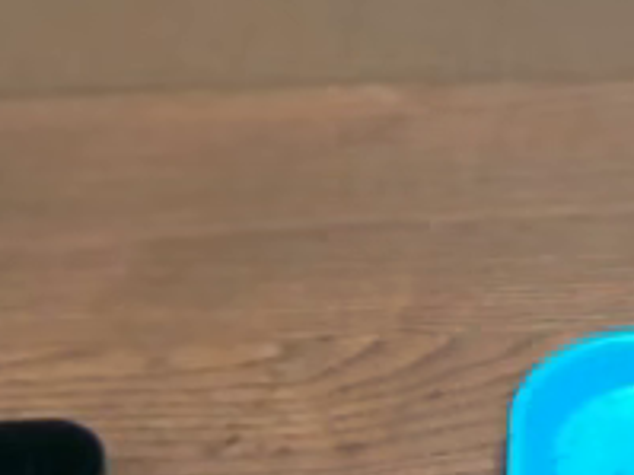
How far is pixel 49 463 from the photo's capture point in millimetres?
325

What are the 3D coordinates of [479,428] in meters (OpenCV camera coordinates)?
(0.056, 0.065, 0.351)

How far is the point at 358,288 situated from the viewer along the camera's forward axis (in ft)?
1.427

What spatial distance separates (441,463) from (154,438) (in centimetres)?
10.0

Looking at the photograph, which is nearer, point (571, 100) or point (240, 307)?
point (240, 307)

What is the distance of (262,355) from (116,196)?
16.2cm

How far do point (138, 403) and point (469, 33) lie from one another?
1.016ft

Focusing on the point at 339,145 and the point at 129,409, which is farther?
the point at 339,145

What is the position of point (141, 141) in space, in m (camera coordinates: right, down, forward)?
(-0.090, -0.052, 0.585)

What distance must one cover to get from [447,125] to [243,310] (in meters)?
0.182

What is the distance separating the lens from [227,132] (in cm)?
58.1

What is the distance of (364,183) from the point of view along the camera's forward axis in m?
0.514

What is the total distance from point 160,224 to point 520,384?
219 millimetres

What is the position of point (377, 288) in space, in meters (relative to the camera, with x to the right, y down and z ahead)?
(0.026, 0.021, 0.433)

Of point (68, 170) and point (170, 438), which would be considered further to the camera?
point (68, 170)

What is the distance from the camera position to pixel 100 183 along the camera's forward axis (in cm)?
54.9

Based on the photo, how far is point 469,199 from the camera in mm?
486

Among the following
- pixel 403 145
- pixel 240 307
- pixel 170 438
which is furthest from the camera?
pixel 403 145

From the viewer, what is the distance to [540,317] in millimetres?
399

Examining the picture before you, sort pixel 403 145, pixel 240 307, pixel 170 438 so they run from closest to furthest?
pixel 170 438 → pixel 240 307 → pixel 403 145

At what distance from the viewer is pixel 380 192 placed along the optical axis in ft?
1.650

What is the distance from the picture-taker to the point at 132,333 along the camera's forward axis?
1.413 ft
